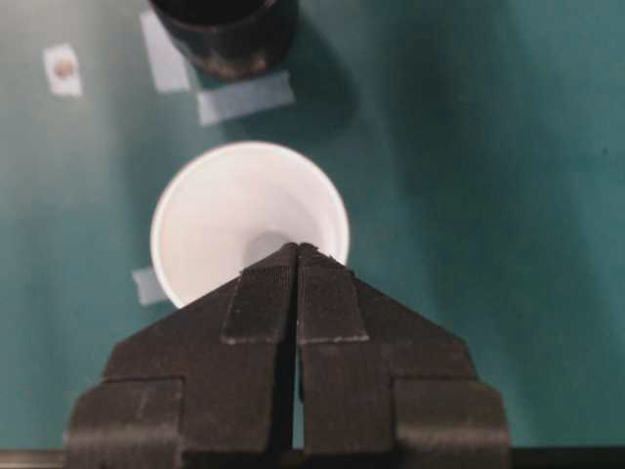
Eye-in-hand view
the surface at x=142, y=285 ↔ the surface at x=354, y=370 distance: 26 centimetres
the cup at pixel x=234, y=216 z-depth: 31 centimetres
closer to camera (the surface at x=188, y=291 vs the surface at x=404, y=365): the surface at x=404, y=365
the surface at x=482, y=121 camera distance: 34 centimetres
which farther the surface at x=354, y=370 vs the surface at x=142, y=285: the surface at x=142, y=285
